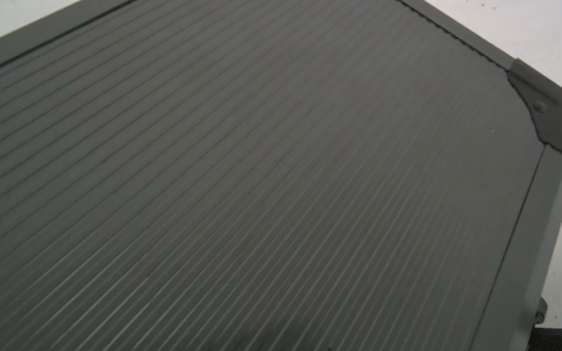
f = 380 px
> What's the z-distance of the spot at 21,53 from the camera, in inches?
5.0 in from the camera.
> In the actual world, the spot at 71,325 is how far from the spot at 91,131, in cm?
approx 5.0 cm
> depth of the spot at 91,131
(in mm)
Roughly 116 mm from the viewpoint.
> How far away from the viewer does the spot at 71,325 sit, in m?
I'd say 0.094 m.
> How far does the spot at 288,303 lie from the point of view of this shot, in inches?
The camera is 4.1 in from the spot at 288,303.
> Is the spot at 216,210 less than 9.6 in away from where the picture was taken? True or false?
True
